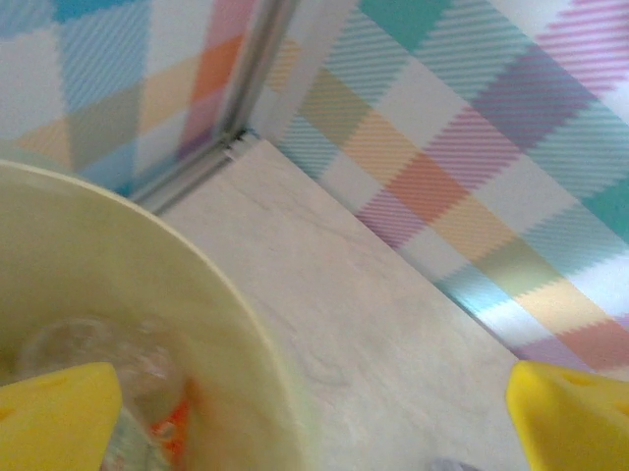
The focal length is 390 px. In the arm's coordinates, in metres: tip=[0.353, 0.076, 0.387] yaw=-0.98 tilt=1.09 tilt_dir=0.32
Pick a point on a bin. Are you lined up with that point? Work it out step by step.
Bin: pixel (84, 254)
Spot straight below the gripper: (180, 441)
Gap right in the picture ≈ -0.072 m
Gap up in the picture ≈ 0.081 m
Picture right, in the arm's axes = (cos(yaw), sin(yaw)) = (cos(-0.98), sin(-0.98)) = (0.557, -0.830)
Picture up, in the arm's axes = (-sin(yaw), cos(yaw)) = (0.830, 0.557)
Move = gap right × picture right + gap up × picture up = -0.072 × (0.557, -0.830) + 0.081 × (0.830, 0.557) = (0.027, 0.105) m
New position = tip + move = (0.353, 0.076) + (0.027, 0.105) = (0.380, 0.181) m
Distance to move = √(0.027² + 0.105²) = 0.108 m
Lined up (within 0.02 m)? 0.108 ≥ 0.02, so no
